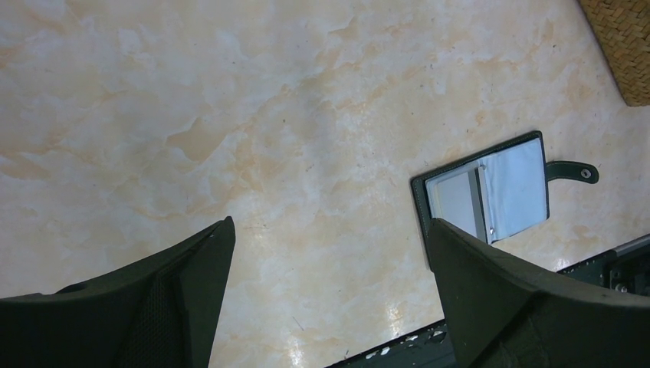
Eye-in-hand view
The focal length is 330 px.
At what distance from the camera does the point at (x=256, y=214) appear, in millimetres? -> Depth: 277 millimetres.
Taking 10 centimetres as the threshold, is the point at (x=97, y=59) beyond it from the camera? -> yes
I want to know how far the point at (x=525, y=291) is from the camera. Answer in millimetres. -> Approximately 74 millimetres.
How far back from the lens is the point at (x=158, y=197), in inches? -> Its depth is about 9.9 inches.
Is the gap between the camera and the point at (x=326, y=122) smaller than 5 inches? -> no
